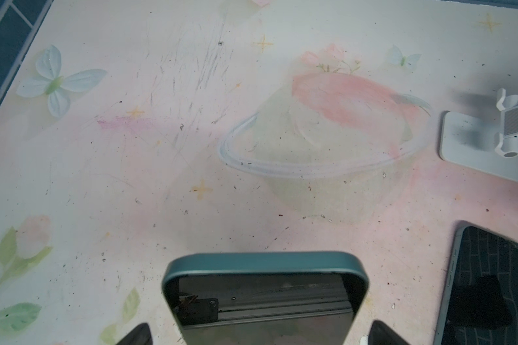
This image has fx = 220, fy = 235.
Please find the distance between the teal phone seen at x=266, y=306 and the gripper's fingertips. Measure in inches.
1
